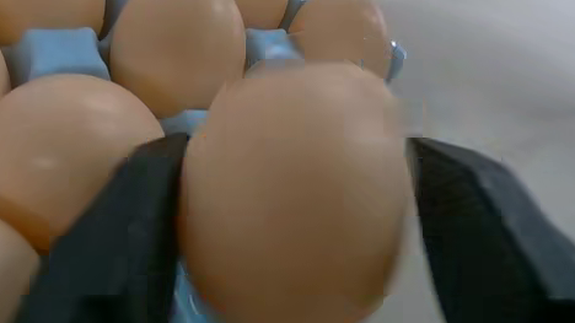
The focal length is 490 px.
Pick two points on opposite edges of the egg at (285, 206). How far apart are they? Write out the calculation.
Actual size ≈ 3.8 cm
Edges: (179, 206), (407, 206)
Size in pixels = 407 - 179 = 228 px
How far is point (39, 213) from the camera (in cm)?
10.0
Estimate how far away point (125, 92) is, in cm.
12.5
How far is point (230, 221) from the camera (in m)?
0.07
